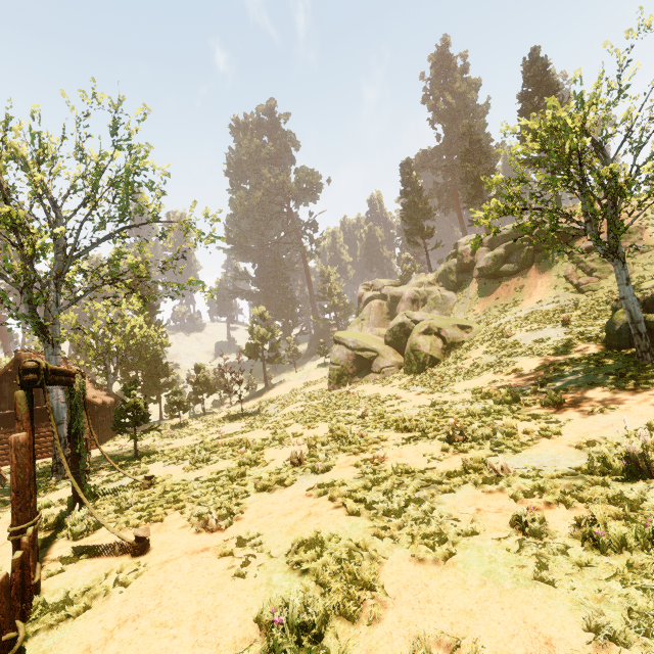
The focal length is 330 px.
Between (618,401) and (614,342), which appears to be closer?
(618,401)

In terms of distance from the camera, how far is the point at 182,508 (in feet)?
24.6

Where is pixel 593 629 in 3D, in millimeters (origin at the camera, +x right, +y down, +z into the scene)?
(2439, 2776, 2996)

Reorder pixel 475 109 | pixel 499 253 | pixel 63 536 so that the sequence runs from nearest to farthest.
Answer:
pixel 63 536 → pixel 499 253 → pixel 475 109

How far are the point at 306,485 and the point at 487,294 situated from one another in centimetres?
2695

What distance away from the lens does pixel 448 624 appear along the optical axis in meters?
3.43

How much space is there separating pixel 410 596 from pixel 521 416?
7371 mm

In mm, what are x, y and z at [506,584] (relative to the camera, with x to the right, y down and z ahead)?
(2041, 2924, 3721)

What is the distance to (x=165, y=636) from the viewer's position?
158 inches

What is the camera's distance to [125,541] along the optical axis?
5.80 meters

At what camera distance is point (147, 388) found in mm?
39438

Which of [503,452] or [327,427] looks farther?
[327,427]

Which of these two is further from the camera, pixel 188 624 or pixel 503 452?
pixel 503 452

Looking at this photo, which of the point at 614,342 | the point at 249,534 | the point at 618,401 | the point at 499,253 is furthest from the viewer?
the point at 499,253

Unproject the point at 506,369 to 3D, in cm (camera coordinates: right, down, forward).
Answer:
(857, 203, 1562)

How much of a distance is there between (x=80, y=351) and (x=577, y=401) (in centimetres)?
3853

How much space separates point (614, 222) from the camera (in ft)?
34.6

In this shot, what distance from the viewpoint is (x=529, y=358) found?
611 inches

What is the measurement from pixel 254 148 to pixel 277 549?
269 ft

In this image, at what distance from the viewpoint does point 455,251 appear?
112 ft

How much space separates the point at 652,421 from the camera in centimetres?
713

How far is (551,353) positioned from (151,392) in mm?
41313

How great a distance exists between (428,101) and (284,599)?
222 feet
